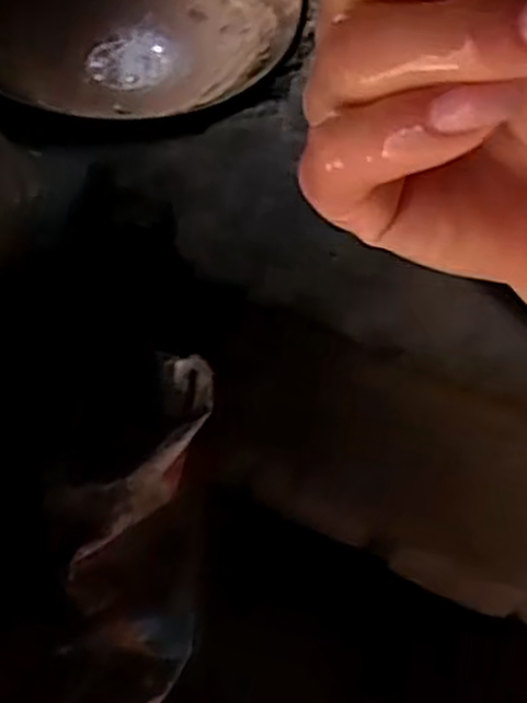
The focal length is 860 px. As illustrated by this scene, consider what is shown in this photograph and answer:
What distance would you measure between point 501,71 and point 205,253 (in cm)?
71.5

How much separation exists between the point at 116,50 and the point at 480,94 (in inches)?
43.23

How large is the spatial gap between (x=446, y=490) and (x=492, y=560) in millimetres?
150

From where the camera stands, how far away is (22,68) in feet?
3.451

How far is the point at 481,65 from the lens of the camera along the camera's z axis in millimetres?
144

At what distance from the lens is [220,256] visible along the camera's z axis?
854mm

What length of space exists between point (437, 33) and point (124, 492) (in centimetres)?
55.8

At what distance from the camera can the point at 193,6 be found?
119.8 cm

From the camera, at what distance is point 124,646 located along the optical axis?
2.487 feet

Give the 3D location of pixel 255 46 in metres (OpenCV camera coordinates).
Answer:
(-0.010, -0.402, 1.110)

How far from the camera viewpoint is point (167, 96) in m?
1.124

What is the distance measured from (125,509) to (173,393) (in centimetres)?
10.4

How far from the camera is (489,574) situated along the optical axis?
46.48 inches

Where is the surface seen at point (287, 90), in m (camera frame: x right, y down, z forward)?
(0.029, -0.311, 1.006)

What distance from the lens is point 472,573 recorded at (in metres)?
1.190

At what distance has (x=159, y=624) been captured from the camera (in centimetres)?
74.3

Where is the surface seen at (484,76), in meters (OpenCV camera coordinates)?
(0.038, -0.048, 0.145)
